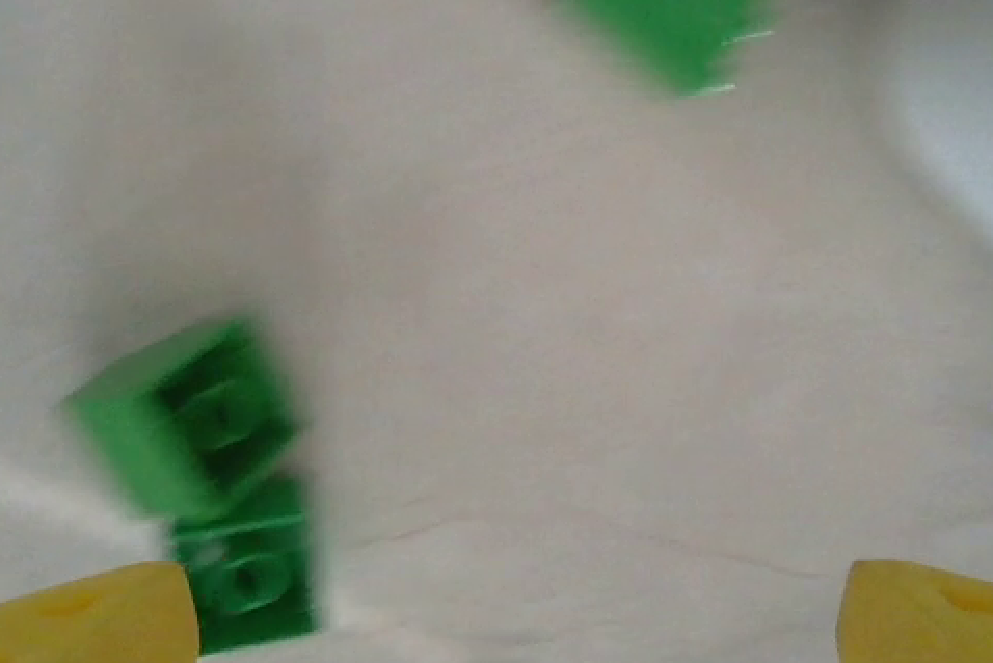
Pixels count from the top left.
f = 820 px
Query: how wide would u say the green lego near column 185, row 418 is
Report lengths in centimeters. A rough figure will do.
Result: 4
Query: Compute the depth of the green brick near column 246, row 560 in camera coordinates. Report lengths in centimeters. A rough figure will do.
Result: 18
